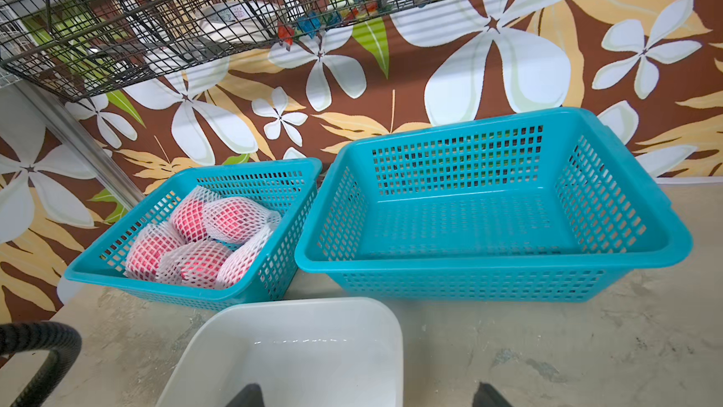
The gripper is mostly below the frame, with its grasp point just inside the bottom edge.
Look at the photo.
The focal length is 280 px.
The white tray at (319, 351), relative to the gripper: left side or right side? Left.
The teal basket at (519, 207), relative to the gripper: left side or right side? Right.
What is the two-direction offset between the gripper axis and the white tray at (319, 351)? 2.3 inches to the left and 7.0 inches down.
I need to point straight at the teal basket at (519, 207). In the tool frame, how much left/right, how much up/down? 8.9 inches to the right and 2.3 inches down.
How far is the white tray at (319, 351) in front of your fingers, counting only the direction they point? 7.4 inches.
